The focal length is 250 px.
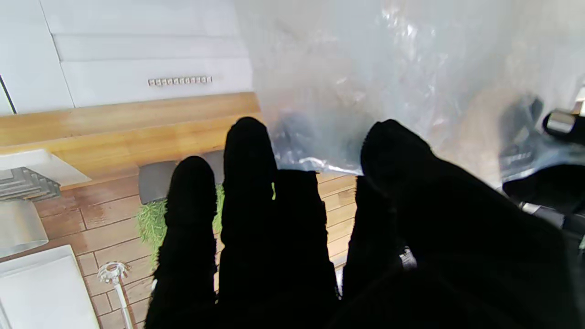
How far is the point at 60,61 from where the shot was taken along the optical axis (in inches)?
10.25

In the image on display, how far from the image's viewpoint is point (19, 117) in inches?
10.08

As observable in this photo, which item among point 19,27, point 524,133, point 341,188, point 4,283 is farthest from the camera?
point 341,188

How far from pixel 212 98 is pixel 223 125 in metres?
0.042

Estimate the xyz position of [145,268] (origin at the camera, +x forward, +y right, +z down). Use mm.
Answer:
(331, -196, 140)

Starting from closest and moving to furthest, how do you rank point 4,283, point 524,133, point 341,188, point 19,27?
point 524,133
point 19,27
point 4,283
point 341,188

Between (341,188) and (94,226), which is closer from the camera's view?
(94,226)

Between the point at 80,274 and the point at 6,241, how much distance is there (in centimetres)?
8.2

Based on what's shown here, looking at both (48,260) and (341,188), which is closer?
(48,260)

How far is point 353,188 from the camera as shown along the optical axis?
49.1 centimetres

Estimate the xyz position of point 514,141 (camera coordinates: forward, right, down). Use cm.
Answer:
(17.9, 16.1, -1.6)

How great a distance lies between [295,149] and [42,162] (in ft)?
1.059

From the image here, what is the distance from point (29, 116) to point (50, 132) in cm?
2.3

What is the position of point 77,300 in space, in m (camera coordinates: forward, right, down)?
(0.300, -0.262, 0.168)

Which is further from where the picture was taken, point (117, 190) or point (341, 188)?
point (341, 188)

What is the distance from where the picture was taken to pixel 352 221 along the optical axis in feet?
1.604

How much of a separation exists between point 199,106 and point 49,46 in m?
0.160

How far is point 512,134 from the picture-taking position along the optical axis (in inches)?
7.02

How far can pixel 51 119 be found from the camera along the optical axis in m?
0.270

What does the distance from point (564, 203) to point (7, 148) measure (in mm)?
516

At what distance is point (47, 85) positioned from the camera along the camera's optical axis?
0.260 m

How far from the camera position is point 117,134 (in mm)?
304

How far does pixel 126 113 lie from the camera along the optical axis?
0.305m
